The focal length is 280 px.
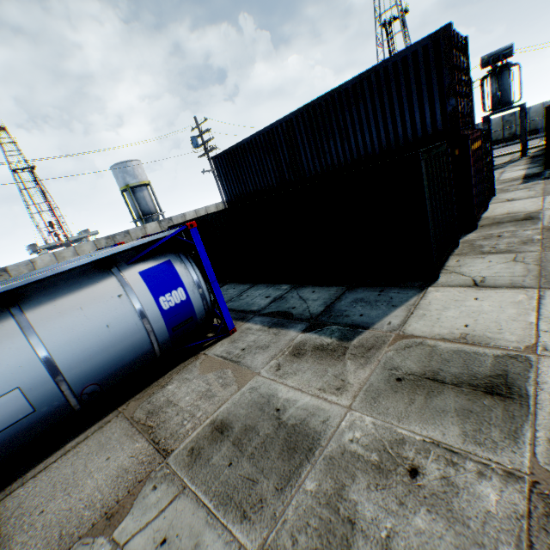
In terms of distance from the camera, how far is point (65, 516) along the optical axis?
12.0 feet

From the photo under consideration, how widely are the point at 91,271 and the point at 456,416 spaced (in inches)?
255

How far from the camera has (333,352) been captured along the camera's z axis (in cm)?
521

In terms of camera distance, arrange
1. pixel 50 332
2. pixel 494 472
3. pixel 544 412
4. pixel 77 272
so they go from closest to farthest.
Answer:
pixel 494 472 < pixel 544 412 < pixel 50 332 < pixel 77 272

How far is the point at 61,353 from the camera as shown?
15.5 ft

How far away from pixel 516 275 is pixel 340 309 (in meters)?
3.73

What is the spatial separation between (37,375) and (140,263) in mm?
2573

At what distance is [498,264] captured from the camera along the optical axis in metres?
6.51

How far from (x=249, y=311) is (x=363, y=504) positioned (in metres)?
5.92

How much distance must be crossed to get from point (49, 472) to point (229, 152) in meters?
14.7

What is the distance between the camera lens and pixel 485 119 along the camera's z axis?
2094cm

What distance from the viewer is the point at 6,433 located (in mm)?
4289

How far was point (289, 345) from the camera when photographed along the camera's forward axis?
5898 mm

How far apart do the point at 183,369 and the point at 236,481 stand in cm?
336

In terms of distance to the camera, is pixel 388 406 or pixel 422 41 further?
pixel 422 41

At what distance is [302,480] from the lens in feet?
10.4

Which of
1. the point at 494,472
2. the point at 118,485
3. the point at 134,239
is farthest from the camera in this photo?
the point at 134,239

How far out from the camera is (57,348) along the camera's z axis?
4.68m

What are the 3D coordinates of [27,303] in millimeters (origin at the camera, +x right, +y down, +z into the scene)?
(-4197, 489, 4672)

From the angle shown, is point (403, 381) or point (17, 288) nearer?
point (403, 381)

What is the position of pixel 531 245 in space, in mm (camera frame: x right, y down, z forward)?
(6450, -745, 6914)

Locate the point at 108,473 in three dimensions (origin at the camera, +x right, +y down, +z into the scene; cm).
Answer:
(-248, 296, 410)

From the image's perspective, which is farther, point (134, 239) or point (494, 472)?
point (134, 239)
